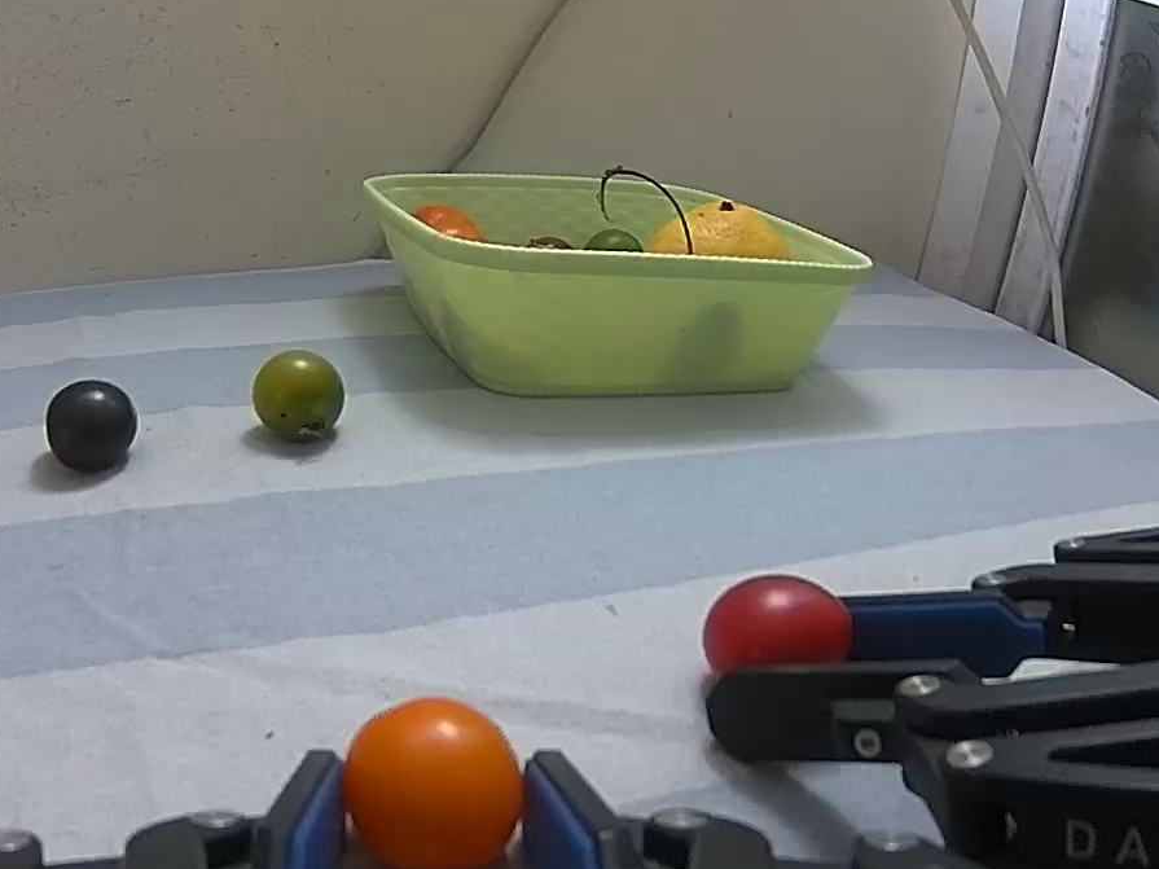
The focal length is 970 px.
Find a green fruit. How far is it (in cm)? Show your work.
Pixel: (298, 398)
Edge pixels: (251, 397), (345, 397)
Span in the image = 345 - 251 = 94 px
Physical span ≈ 2.7 cm
Depth = focal length × physical span / span in the image = 970 × 2.7 / 94 = 27.9 cm
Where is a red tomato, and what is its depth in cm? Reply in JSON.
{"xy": [773, 620], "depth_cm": 18.2}
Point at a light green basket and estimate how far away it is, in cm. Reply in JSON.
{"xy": [622, 336], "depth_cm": 30.3}
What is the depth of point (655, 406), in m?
0.320
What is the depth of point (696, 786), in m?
0.174
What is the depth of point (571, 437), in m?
0.295
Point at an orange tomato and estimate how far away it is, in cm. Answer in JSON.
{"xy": [434, 786], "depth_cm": 13.7}
